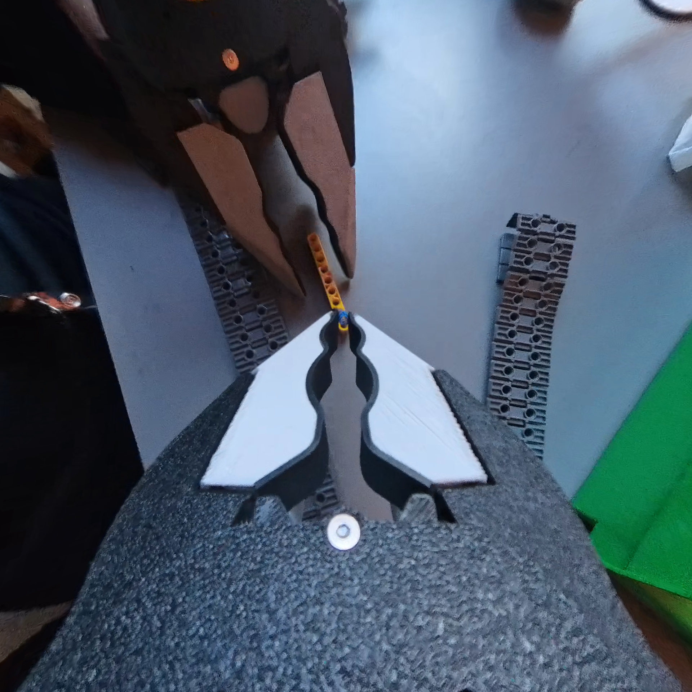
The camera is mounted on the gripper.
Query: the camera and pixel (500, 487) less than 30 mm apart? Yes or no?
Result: no
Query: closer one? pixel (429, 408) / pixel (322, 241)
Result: pixel (429, 408)
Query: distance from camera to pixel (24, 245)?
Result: 193 mm
